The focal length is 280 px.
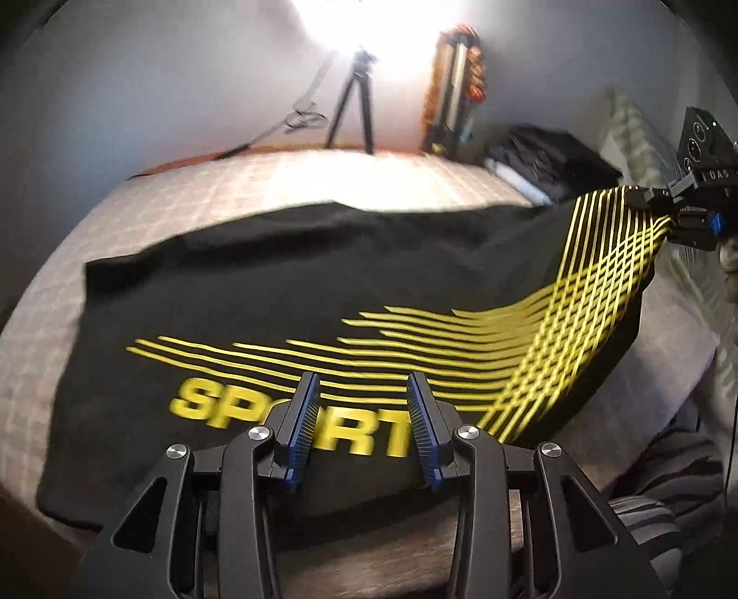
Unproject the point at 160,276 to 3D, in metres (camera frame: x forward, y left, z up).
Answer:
(0.158, 0.142, 0.021)

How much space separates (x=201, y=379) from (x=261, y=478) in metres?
0.084

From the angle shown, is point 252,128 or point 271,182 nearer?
point 271,182

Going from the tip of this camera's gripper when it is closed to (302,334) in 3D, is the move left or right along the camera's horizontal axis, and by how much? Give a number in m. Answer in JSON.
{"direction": "left", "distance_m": 0.034}

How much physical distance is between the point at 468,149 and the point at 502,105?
0.502 ft

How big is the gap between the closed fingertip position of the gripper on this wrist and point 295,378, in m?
0.034

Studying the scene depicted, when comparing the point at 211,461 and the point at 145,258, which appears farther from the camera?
the point at 145,258

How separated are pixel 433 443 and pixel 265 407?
0.081 metres

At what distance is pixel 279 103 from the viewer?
39.6cm

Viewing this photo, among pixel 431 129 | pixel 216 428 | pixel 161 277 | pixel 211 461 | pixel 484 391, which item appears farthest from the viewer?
pixel 431 129

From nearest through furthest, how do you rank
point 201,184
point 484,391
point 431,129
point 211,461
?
point 211,461, point 484,391, point 201,184, point 431,129

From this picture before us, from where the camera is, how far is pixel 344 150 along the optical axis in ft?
1.498

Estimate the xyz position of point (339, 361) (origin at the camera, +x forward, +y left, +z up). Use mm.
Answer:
(143, 13, -29)

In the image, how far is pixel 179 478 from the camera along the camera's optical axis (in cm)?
5.1

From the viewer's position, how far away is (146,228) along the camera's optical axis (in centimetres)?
25.2

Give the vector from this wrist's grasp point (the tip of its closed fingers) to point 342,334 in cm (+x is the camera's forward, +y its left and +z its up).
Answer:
(2.5, 1.2, 1.9)

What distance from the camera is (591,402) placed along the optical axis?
152mm

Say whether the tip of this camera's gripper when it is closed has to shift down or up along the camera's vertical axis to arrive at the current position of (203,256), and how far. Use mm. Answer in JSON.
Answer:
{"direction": "up", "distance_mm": 69}

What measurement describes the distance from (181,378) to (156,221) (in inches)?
9.94

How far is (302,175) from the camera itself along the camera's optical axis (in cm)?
35.8

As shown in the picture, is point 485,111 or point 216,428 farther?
point 485,111

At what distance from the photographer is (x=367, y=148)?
1.432ft

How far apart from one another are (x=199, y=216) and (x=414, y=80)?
0.474m

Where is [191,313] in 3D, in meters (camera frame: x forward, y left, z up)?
(0.149, 0.106, -0.004)

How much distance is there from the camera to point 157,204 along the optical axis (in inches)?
11.54

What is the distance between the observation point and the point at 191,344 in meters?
0.137
